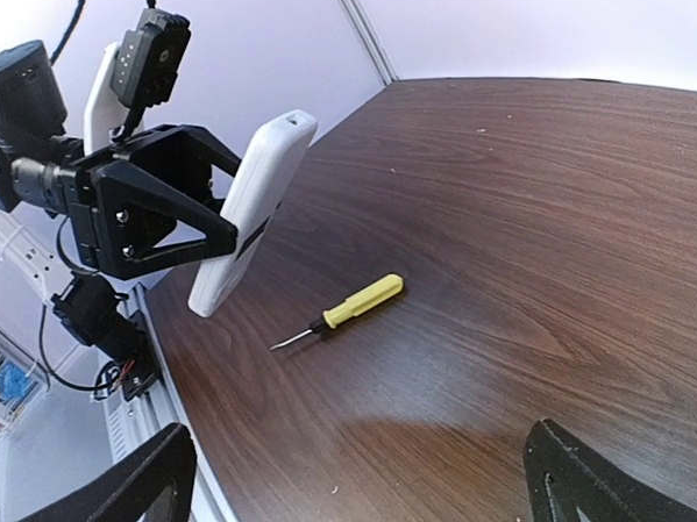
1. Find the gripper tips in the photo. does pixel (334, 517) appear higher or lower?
Lower.
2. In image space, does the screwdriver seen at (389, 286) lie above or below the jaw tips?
Above.
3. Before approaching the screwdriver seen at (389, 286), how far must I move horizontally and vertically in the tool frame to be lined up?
30 millimetres to the right; 102 millimetres down.
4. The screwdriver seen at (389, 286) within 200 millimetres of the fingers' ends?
No.
